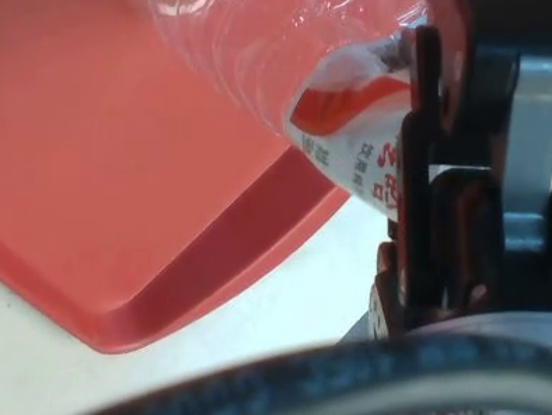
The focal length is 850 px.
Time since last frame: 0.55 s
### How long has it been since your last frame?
It has been 0.55 s since the last frame.

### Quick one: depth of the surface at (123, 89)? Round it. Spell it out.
thirty-four centimetres

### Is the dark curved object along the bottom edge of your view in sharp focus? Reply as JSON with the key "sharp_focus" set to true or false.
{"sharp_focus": false}

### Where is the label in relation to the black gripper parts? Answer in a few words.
Next to them, on their left

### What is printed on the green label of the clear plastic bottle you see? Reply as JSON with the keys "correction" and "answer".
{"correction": "the label is white and red, not green", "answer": "Chinese characters and a red band"}

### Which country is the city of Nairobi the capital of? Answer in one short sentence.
Nairobi is the capital of Kenya.

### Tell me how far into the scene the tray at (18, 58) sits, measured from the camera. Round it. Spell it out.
thirty centimetres

